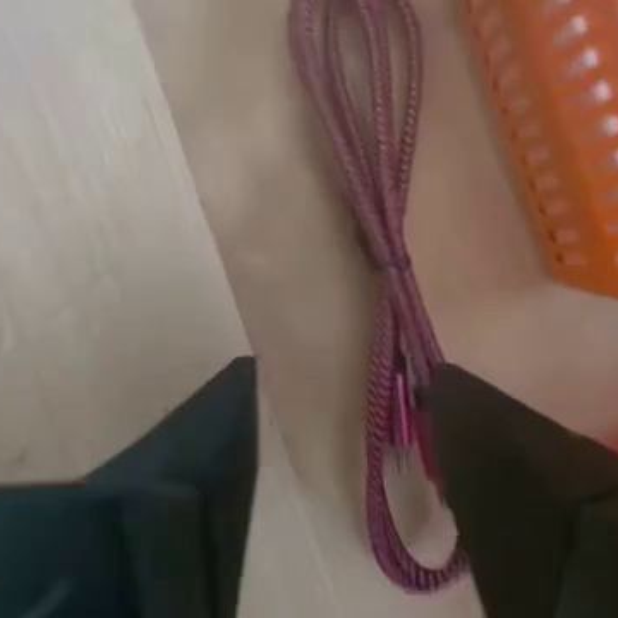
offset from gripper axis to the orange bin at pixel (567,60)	4.4cm right; 6.3cm up
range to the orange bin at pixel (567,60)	11.6cm
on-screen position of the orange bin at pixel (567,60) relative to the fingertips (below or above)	above
